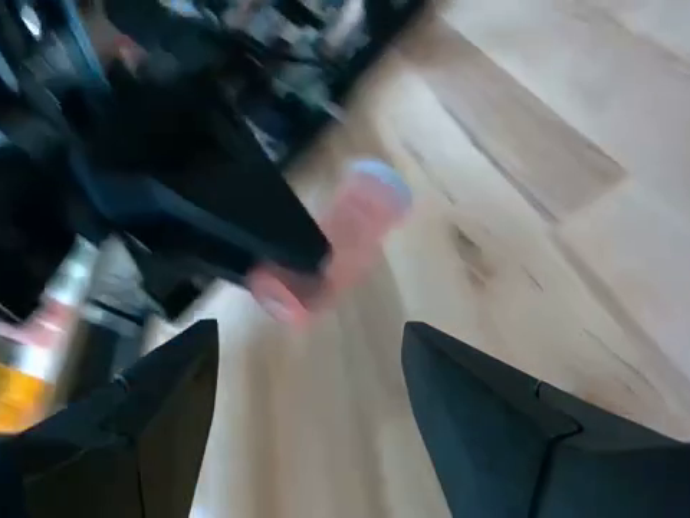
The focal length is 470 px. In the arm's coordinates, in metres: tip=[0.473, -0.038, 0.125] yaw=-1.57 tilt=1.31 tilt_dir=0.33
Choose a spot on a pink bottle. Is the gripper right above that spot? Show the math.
Pink bottle: at (371, 202)
Spot straight below the gripper: (604, 487)
Error right in the picture ≈ 0.014 m (measured parallel to the ground, though from here the point appears left of the landing spot)
Error up in the picture ≈ 0.053 m
Picture right, in the arm's axes = (cos(yaw), sin(yaw)) = (cos(-1.57), sin(-1.57)) = (0.001, -1.000)
Picture up, in the arm's axes = (-sin(yaw), cos(yaw)) = (1.000, 0.001)
Move = error right · picture right + error up · picture up = 0.014 · (0.001, -1.000) + 0.053 · (1.000, 0.001) = (0.053, -0.014) m
Goal = tip + move = (0.473, -0.038) + (0.053, -0.014) = (0.526, -0.052) m
Length of the move = √(0.053² + (-0.014)²) = 0.055 m
Lined up (within 0.02 m)? 0.055 ≥ 0.02, so no
